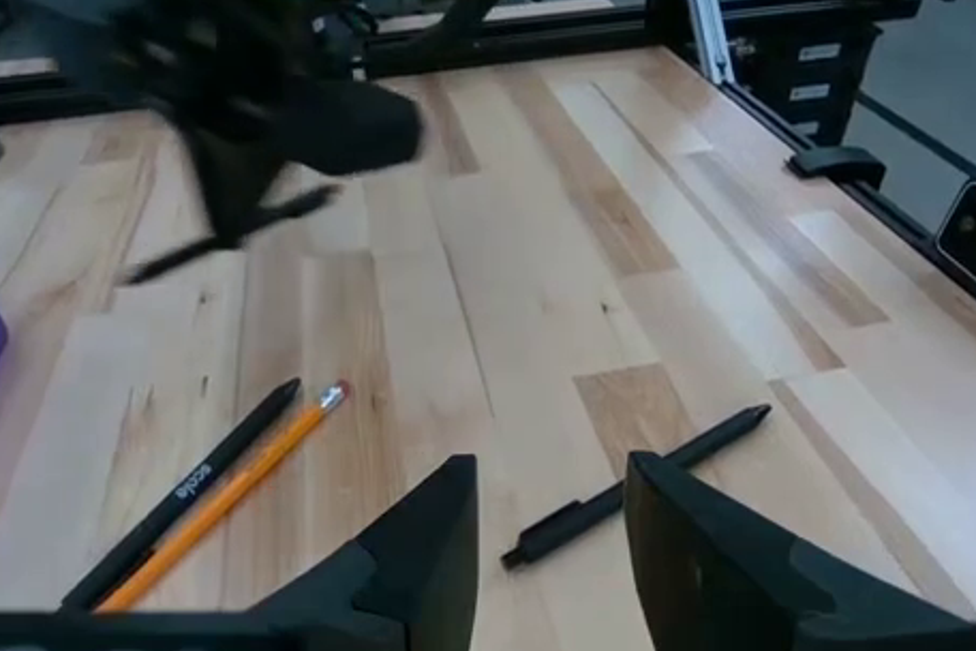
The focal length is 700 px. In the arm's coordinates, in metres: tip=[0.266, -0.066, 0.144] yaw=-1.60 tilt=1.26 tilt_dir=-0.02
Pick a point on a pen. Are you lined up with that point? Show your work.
Pen: pixel (215, 234)
Spot straight below the gripper: below the picture
Offset right in the picture ≈ -0.160 m
Offset up in the picture ≈ 0.251 m
Picture right, in the arm's axes = (cos(yaw), sin(yaw)) = (cos(-1.60), sin(-1.60)) = (-0.029, -1.000)
Picture up, in the arm's axes = (-sin(yaw), cos(yaw)) = (1.000, -0.029)
Move = offset right * picture right + offset up * picture up = -0.160 * (-0.029, -1.000) + 0.251 * (1.000, -0.029) = (0.256, 0.153) m
Goal = tip + move = (0.266, -0.066) + (0.256, 0.153) = (0.522, 0.087) m
Distance to move = sqrt(0.256^2 + 0.153^2) = 0.298 m
Lined up (within 0.02 m)? 0.298 >= 0.02, so no
